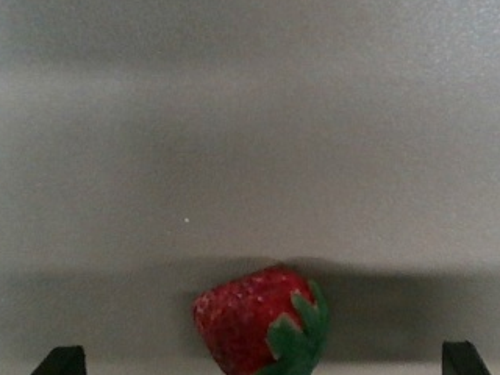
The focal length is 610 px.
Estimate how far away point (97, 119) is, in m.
0.16
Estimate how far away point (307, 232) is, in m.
0.16
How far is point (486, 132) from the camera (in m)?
0.15
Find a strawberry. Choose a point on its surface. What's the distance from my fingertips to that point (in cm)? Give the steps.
Where the fingertips would meet: at (265, 355), depth ≈ 16.4 cm
Strawberry: at (261, 330), depth ≈ 15.1 cm
Ahead = object depth − fingertip depth = 15.1 − 16.4 = -1.3 cm
Right of the fingertips ≈ 0.0 cm
Down from the fingertips ≈ -1.1 cm
Total distance = √(ahead² + right² + down²) = √((-1.3)² + 0.0² + (-1.1)²) = 1.7 cm
